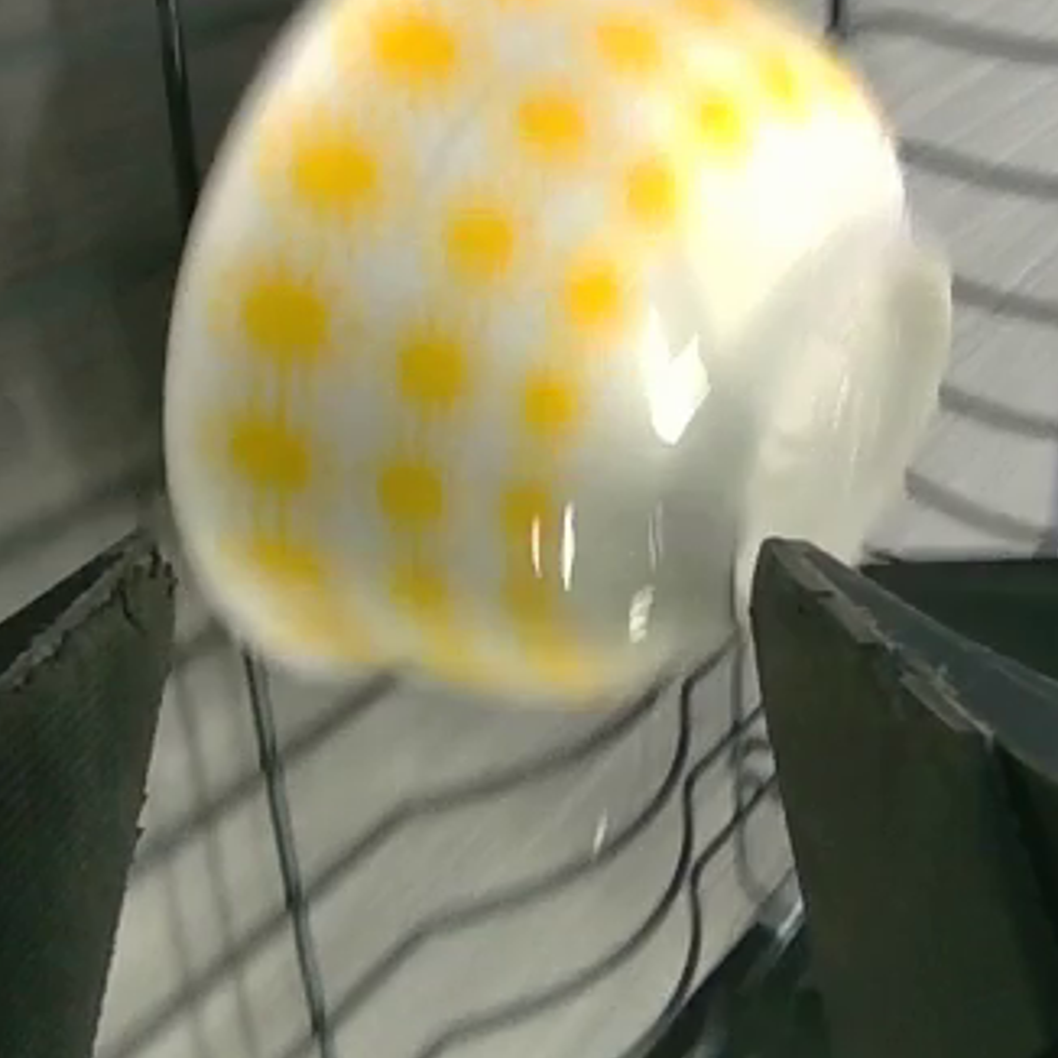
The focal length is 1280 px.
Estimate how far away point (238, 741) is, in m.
0.207
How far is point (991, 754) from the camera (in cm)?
8.4
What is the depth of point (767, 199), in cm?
14.4
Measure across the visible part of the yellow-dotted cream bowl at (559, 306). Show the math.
Real size ≈ 10.4 cm
Edge pixels: (239, 632), (813, 36)
Size in the image = √((813 − 239)² + (632 − 36)²) = 827 px
